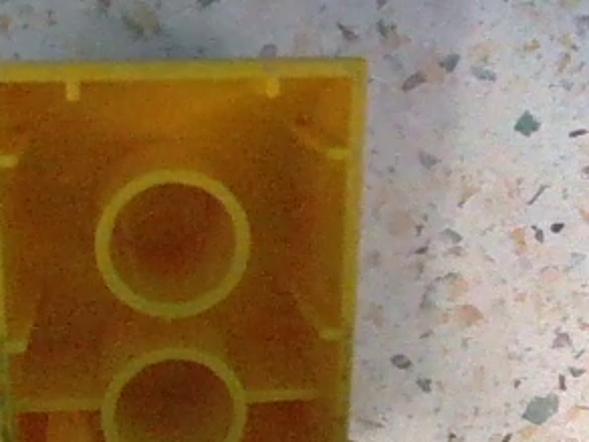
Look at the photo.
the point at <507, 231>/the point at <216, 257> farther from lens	point at <507, 231>
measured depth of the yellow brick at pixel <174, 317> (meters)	0.07
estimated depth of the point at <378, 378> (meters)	0.10
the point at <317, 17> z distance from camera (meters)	0.09
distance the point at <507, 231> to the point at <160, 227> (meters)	0.05
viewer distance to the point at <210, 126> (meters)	0.08
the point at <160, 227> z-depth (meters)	0.08
